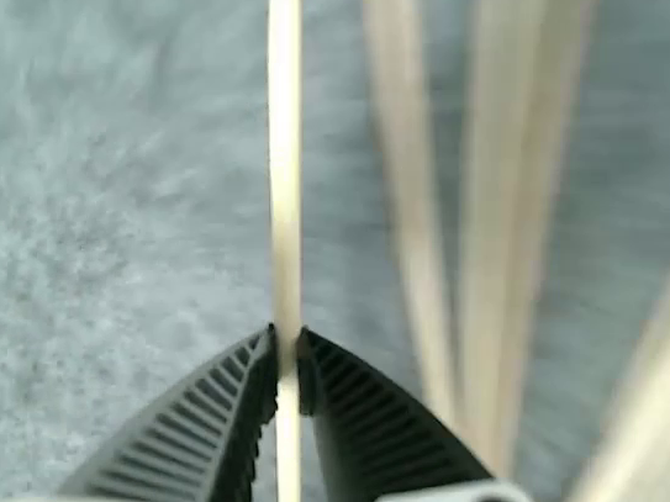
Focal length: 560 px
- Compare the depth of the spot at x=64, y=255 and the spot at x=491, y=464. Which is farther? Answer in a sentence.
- The spot at x=491, y=464 sits farther back.
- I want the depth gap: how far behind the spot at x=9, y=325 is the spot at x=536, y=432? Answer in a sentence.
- That's about 1 inch.
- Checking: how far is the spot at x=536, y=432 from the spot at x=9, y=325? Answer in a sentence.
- I get 7 inches.
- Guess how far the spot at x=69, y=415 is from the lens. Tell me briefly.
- About 7 inches.
